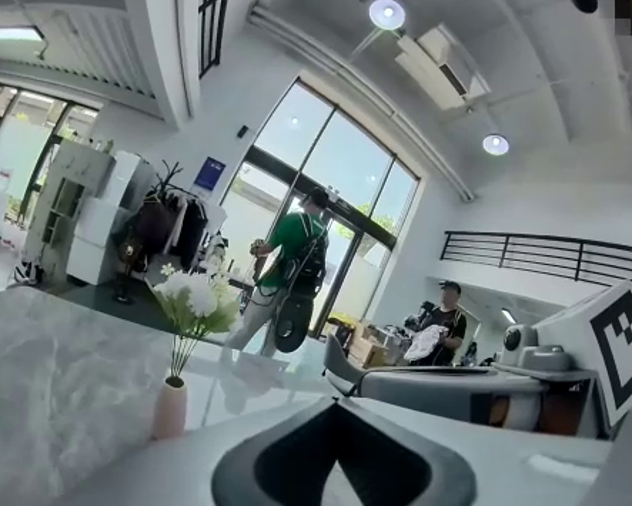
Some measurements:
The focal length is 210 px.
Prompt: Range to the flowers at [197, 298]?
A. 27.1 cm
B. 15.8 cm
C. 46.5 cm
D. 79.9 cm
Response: A

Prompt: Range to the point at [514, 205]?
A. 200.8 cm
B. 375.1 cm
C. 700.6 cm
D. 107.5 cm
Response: B

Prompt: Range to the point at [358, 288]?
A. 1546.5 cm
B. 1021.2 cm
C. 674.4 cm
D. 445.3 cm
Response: D

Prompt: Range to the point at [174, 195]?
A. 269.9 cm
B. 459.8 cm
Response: A

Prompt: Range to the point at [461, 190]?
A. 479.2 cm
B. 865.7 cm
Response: A

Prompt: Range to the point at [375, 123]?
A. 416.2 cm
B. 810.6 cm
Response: A

